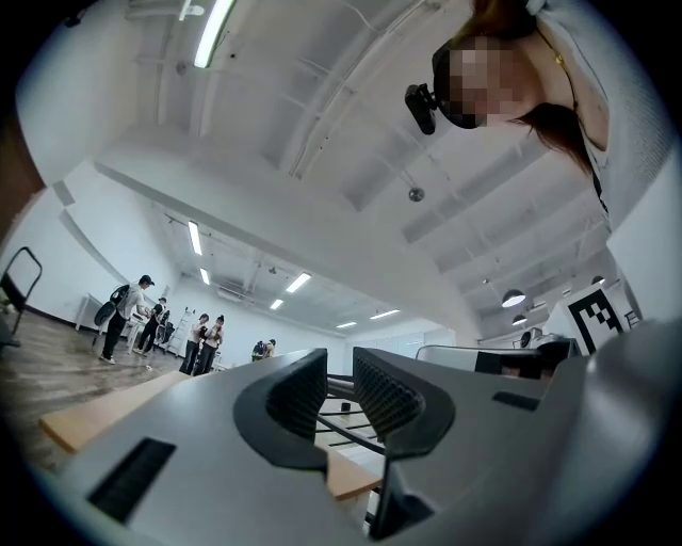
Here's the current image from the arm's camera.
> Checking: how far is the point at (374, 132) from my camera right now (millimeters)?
1810 mm
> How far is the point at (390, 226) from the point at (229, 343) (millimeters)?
6679 mm
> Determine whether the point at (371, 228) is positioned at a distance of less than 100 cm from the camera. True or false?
false
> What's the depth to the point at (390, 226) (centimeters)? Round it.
337 cm
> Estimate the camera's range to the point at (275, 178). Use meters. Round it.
2.12 m
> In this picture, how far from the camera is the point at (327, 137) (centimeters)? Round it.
178 cm
